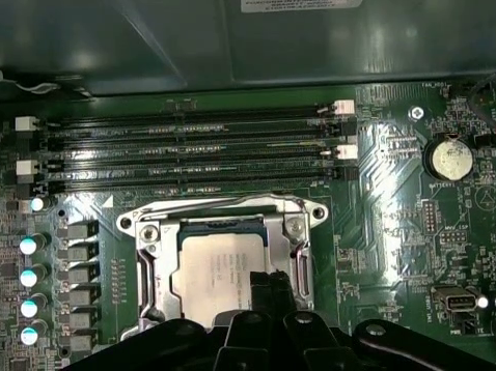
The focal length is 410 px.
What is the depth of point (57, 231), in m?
0.200
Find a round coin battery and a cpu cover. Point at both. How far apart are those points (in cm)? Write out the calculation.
Round coin battery: pixel (450, 157), depth ≈ 19.9 cm
Cpu cover: pixel (226, 221), depth ≈ 19.8 cm
Gap in the image plane ≈ 11.3 cm
Depth gap = 19.9 − 19.8 = 0.1 cm
Total distance = √(gap in the image plane² + depth gap²) = √(11.3² + 0.1²) = 11.3 cm
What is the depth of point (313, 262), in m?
0.200
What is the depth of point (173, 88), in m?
0.200
